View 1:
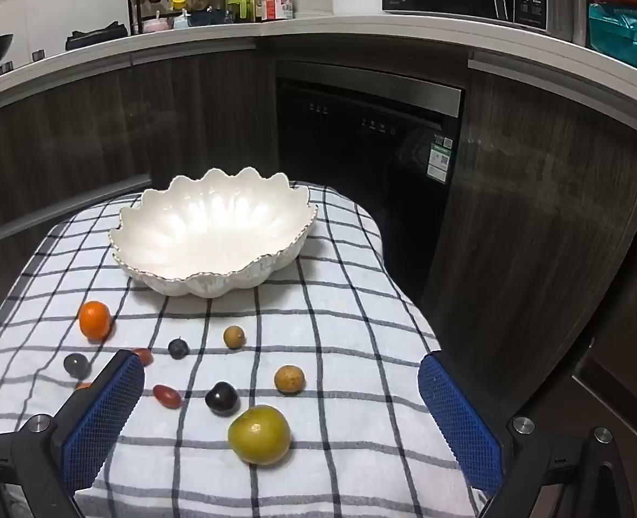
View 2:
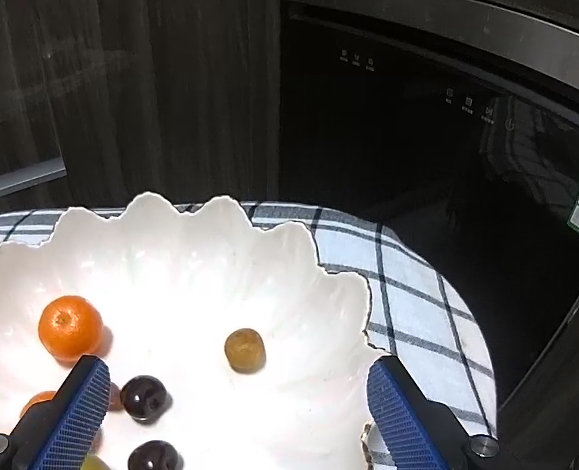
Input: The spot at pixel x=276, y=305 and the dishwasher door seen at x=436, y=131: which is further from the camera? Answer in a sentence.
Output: Seen from the camera, of the spot at pixel x=276, y=305 and the dishwasher door seen at x=436, y=131 the further one is the dishwasher door seen at x=436, y=131.
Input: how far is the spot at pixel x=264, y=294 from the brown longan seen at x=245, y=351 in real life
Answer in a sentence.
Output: The direct distance between the brown longan seen at x=245, y=351 and the spot at pixel x=264, y=294 works out to 0.047 m.
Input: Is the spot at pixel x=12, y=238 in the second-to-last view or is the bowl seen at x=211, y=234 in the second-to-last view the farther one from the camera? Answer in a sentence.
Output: Given the spot at pixel x=12, y=238 in the second-to-last view and the bowl seen at x=211, y=234 in the second-to-last view, the farther one from the lens is the spot at pixel x=12, y=238 in the second-to-last view.
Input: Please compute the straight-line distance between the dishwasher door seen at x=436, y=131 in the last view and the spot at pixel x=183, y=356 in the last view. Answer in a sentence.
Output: The distance separating the dishwasher door seen at x=436, y=131 in the last view and the spot at pixel x=183, y=356 in the last view is roughly 0.382 m.
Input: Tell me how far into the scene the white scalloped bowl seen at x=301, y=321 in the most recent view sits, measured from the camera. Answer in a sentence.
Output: The picture puts the white scalloped bowl seen at x=301, y=321 in the most recent view at a depth of 0.268 m.
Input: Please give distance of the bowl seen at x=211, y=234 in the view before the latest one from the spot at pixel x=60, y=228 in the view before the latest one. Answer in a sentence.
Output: The vector from the bowl seen at x=211, y=234 in the view before the latest one to the spot at pixel x=60, y=228 in the view before the latest one has a length of 0.320 m.
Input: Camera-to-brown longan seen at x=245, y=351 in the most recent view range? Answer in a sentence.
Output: The brown longan seen at x=245, y=351 in the most recent view has a depth from the camera of 0.253 m.
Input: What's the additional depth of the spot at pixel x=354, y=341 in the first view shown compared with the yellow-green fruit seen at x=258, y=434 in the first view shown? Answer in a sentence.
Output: Behind the yellow-green fruit seen at x=258, y=434 in the first view shown, at a greater camera distance, sits the spot at pixel x=354, y=341 in the first view shown, by 0.125 m.
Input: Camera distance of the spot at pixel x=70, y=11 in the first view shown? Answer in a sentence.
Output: The spot at pixel x=70, y=11 in the first view shown appears at a camera distance of 0.743 m.
